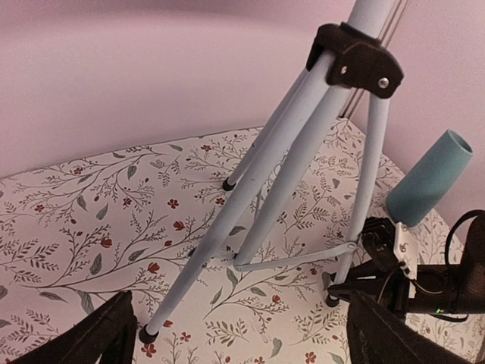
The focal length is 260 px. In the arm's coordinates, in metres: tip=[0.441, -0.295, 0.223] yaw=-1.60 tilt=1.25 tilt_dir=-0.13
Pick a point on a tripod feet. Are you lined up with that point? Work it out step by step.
Tripod feet: at (145, 337)
Spot straight below the gripper: (190, 356)
Error right in the picture ≈ -0.052 m
Error up in the picture ≈ 0.013 m
Picture right, in the arm's axes = (cos(yaw), sin(yaw)) = (cos(-1.60), sin(-1.60)) = (-0.029, -1.000)
Picture up, in the arm's axes = (-sin(yaw), cos(yaw)) = (1.000, -0.029)
Move = error right × picture right + error up × picture up = -0.052 × (-0.029, -1.000) + 0.013 × (1.000, -0.029) = (0.015, 0.052) m
New position = tip + move = (0.441, -0.295) + (0.015, 0.052) = (0.456, -0.243) m
Length of the move = √(0.015² + 0.052²) = 0.054 m
Lined up (within 0.02 m)? 0.054 ≥ 0.02, so no
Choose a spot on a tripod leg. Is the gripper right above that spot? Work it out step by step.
Tripod leg: at (308, 140)
Spot straight below the gripper: (190, 356)
Error right in the picture ≈ 0.044 m
Error up in the picture ≈ 0.107 m
Picture right, in the arm's axes = (cos(yaw), sin(yaw)) = (cos(-1.60), sin(-1.60)) = (-0.029, -1.000)
Picture up, in the arm's axes = (-sin(yaw), cos(yaw)) = (1.000, -0.029)
Move = error right × picture right + error up × picture up = 0.044 × (-0.029, -1.000) + 0.107 × (1.000, -0.029) = (0.106, -0.047) m
New position = tip + move = (0.441, -0.295) + (0.106, -0.047) = (0.547, -0.342) m
Length of the move = √(0.106² + (-0.047)²) = 0.116 m
Lined up (within 0.02 m)? 0.116 ≥ 0.02, so no
